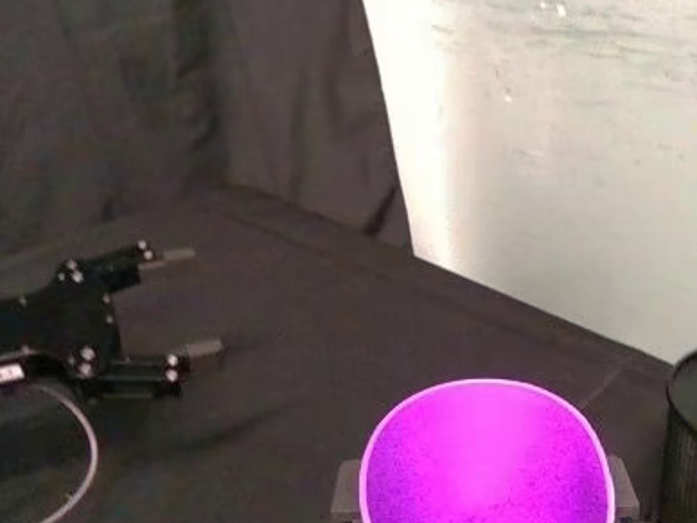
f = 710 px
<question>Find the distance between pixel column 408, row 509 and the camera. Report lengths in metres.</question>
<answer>0.167</answer>
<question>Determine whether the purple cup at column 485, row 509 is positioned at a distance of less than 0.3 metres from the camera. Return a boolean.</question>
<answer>True</answer>
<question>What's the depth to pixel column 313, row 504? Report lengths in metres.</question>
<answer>0.413</answer>
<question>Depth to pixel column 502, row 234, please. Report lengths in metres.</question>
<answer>0.986</answer>
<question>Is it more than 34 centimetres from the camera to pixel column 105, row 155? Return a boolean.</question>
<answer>True</answer>
